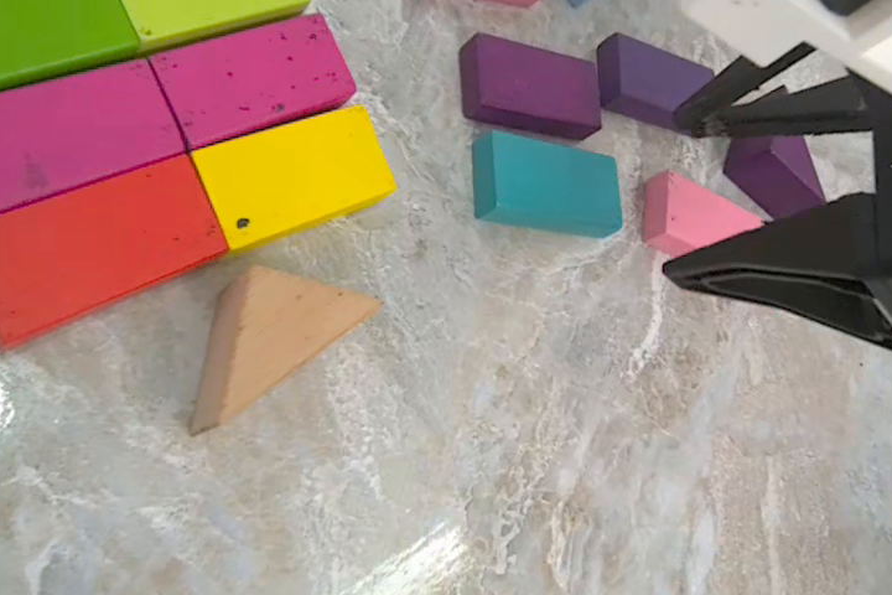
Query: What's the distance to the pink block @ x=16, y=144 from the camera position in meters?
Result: Approximately 0.216 m.
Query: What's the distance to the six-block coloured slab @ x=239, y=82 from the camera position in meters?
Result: Approximately 0.256 m.
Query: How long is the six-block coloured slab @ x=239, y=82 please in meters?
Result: Approximately 0.057 m.
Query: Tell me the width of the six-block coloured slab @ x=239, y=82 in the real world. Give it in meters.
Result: Approximately 0.029 m.
